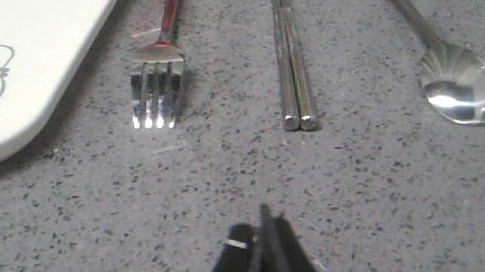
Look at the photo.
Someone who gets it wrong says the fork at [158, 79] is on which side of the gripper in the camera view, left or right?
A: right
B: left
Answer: A
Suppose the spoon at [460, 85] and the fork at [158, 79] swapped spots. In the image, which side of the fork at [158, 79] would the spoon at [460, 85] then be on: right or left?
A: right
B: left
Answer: B
